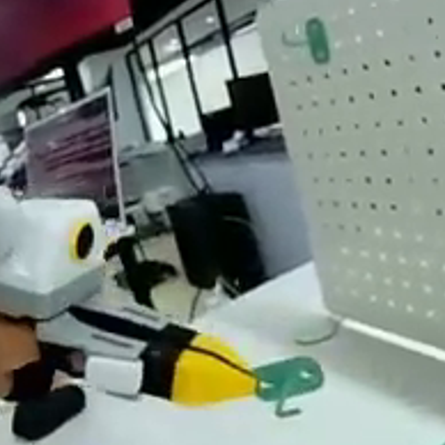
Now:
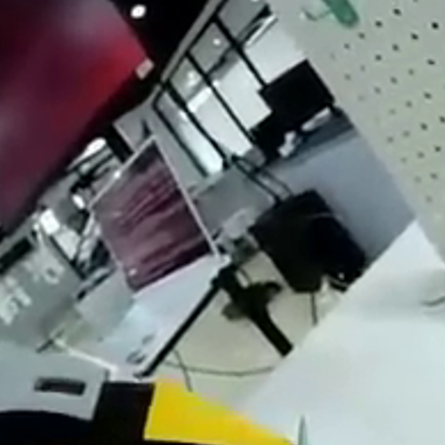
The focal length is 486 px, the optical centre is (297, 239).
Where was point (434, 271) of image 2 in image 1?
[314, 314]
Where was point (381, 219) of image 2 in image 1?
[291, 245]
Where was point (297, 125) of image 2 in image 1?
[249, 126]
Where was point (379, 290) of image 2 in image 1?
[260, 311]
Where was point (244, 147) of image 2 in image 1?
[192, 129]
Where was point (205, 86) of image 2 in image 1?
[181, 56]
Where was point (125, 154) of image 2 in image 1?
[77, 95]
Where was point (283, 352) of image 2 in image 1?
hidden
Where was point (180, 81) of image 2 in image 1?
[160, 43]
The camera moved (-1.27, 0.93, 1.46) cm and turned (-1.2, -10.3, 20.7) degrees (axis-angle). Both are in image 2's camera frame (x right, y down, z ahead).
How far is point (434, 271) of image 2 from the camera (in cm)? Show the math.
Same point in image 1: (314, 314)
Lens distortion: small
With the camera's turn undone = (314, 314) rotated by (1.2, 10.3, -20.7) degrees = (425, 279)
Shift in x = 425 - 434 = -9 px, too small to triangulate
Depth ≈ 58.0 cm
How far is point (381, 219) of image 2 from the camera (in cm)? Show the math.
Same point in image 1: (291, 245)
Lens distortion: small
With the camera's turn undone = (291, 245) rotated by (1.2, 10.3, -20.7) degrees = (378, 221)
Shift in x = 378 - 381 = -3 px, too small to triangulate
Depth ≈ 246.9 cm
